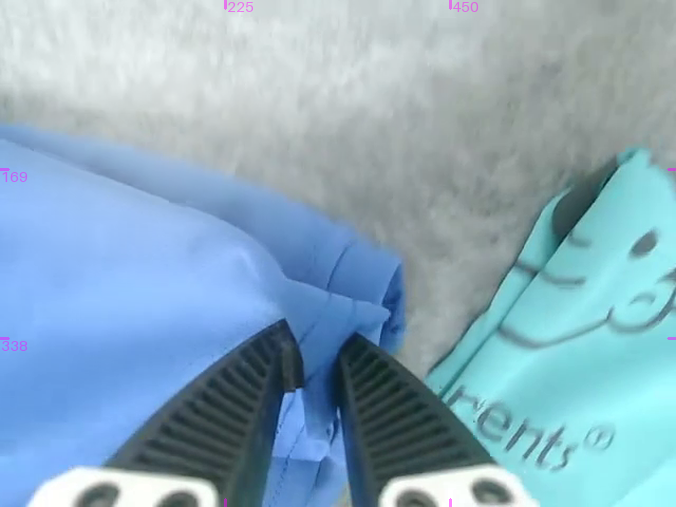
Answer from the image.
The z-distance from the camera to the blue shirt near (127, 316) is 139 mm.
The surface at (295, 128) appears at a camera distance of 168 mm.
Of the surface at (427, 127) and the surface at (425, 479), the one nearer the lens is the surface at (425, 479).
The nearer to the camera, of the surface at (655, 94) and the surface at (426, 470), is the surface at (426, 470).
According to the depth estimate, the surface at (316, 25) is 160 mm from the camera.
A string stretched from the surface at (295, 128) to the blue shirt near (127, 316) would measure 83 mm.
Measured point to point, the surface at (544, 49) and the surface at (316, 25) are 78 mm apart.
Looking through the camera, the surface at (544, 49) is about 164 mm away.
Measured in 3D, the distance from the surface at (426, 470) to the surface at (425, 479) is 5 mm.
